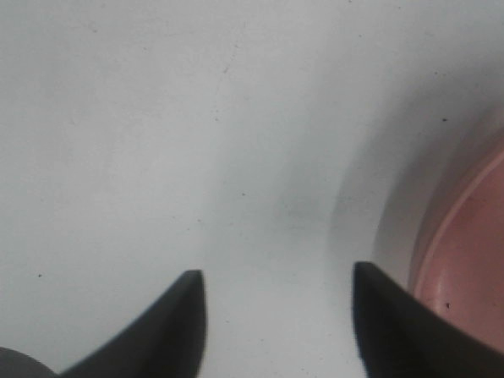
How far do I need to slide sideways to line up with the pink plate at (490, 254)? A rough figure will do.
Right: 11 cm.
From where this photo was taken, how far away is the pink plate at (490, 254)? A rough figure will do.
About 20 cm.
